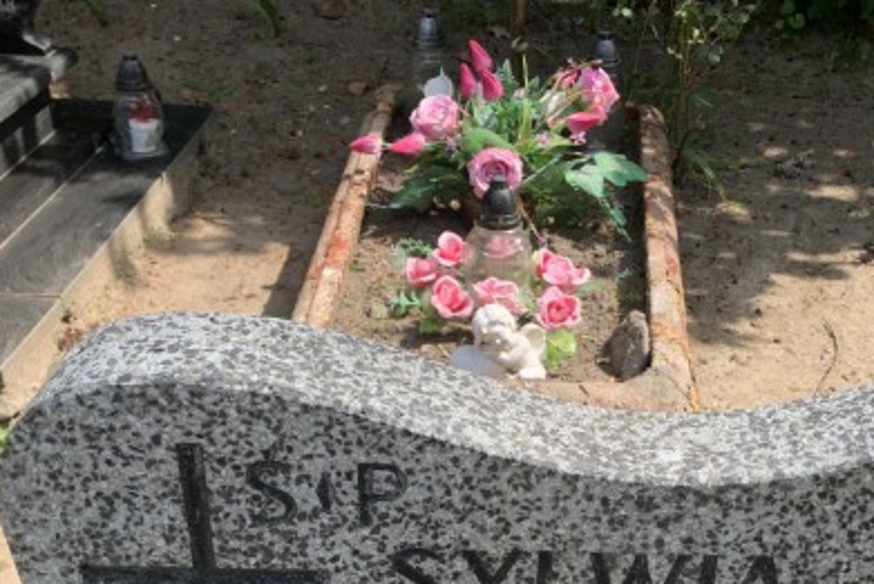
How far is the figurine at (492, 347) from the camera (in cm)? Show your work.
Edge pixels: (450, 355), (545, 355)
Physical size ≈ 17.9 cm
Size in pixels = 545 − 450 = 95 px
Focal length ≈ 1070 px
Distance = focal length × physical size / size in pixels = 1070 × 17.9 / 95 = 201.6 cm
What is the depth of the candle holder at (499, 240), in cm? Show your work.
Edge pixels: (500, 177), (498, 278)
Physical size ≈ 20.8 cm
Size in pixels = √((500 − 498)² + (278 − 177)²) = 101 px
Distance = focal length × physical size / size in pixels = 1070 × 20.8 / 101 = 220.4 cm
